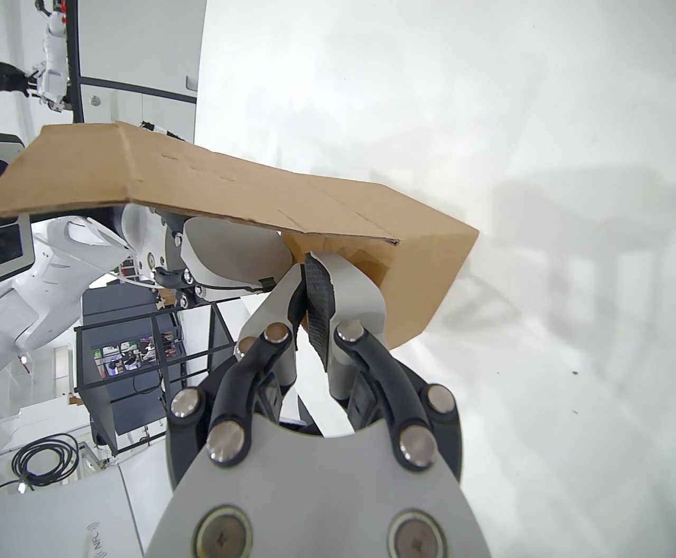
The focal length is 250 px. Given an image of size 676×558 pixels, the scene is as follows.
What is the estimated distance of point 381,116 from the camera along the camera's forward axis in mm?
188

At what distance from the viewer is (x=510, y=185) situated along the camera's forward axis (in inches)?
5.20

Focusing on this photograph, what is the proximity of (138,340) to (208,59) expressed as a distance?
176.92 inches

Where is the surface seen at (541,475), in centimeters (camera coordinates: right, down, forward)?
(12.4, 12.1, 13.3)

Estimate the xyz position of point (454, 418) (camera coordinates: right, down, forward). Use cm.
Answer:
(3.1, 3.8, 6.2)

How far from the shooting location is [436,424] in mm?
61

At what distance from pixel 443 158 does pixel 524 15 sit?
7.9 centimetres

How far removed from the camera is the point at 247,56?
0.33m

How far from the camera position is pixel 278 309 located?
0.313 ft

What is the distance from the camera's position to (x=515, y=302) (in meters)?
0.14

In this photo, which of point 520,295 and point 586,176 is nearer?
point 586,176

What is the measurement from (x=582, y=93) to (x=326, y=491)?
180mm

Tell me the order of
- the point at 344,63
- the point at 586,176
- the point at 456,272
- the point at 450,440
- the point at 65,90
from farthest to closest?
the point at 65,90, the point at 344,63, the point at 456,272, the point at 586,176, the point at 450,440

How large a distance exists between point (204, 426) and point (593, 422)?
0.18 metres

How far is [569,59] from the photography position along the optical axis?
10.4 cm

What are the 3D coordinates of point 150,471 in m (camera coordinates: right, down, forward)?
(-0.227, 0.258, 0.301)

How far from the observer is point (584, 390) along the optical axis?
116 millimetres

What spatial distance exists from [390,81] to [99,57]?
2.432 ft

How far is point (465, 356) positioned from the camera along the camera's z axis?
0.16 meters

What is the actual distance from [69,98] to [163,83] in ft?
4.22

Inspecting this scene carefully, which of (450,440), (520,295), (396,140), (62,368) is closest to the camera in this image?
(450,440)

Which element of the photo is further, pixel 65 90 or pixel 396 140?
pixel 65 90

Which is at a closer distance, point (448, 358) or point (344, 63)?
point (448, 358)
